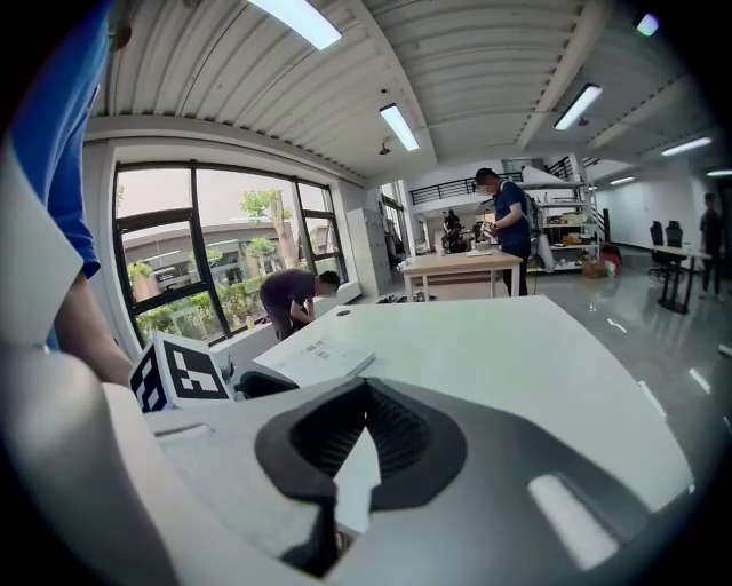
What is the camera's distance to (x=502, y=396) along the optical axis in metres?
0.181

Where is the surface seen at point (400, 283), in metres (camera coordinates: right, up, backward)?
(0.861, 0.252, -4.279)

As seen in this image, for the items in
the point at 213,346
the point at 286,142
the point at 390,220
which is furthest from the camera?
the point at 390,220

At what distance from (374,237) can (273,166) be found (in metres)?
2.288

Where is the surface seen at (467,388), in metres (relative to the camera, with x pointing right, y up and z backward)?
(0.151, -0.143, -0.217)

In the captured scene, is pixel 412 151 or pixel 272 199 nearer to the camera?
pixel 272 199

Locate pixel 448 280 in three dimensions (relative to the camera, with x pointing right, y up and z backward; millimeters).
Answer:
(1806, 271, -3568)

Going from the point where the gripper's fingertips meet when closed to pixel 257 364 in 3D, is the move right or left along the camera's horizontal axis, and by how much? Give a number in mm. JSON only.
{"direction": "left", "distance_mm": 147}

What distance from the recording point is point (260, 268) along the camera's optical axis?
88.57 inches

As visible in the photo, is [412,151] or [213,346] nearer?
[213,346]

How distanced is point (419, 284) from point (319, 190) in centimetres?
297.9

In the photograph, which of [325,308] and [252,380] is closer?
[252,380]

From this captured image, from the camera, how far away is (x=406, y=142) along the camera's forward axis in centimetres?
204.1

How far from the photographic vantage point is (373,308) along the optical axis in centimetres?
65.0

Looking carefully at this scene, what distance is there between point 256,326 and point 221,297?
0.577 meters

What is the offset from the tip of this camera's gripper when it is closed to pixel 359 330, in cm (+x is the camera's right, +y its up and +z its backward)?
(-1.3, -5.3, -38.2)

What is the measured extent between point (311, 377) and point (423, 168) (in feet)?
15.173

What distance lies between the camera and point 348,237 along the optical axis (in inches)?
137.63

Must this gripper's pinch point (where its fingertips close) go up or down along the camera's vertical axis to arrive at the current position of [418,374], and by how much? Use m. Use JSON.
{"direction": "down", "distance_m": 0.088}

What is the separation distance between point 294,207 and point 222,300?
76.60 inches

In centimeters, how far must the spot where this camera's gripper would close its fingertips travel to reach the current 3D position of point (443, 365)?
23.9

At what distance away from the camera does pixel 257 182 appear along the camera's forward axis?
2.092 m

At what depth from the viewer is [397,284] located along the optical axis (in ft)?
14.015

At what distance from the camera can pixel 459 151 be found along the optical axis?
292.8cm

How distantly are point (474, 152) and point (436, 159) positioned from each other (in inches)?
37.47

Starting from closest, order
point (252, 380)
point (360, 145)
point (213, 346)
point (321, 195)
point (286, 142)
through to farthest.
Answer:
point (252, 380) < point (213, 346) < point (286, 142) < point (360, 145) < point (321, 195)

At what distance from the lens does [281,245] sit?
8.427 feet
